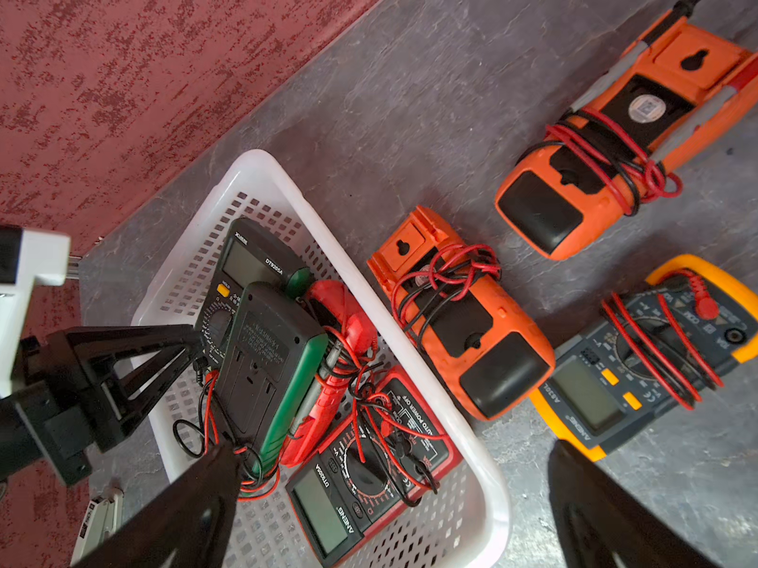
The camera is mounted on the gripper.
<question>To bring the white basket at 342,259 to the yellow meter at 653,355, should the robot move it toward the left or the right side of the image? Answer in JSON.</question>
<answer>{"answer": "right"}</answer>
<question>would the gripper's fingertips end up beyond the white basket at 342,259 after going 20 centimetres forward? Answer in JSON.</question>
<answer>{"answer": true}</answer>
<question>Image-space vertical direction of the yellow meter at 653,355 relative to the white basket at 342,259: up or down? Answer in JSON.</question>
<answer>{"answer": "down"}</answer>
